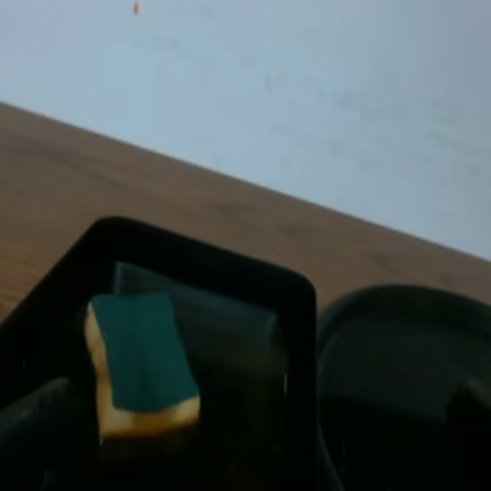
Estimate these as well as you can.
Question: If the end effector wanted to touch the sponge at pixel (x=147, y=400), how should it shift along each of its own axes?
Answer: left by 6.4 centimeters / down by 11.1 centimeters / forward by 11.0 centimeters

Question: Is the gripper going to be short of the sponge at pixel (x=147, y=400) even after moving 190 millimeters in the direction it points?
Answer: no

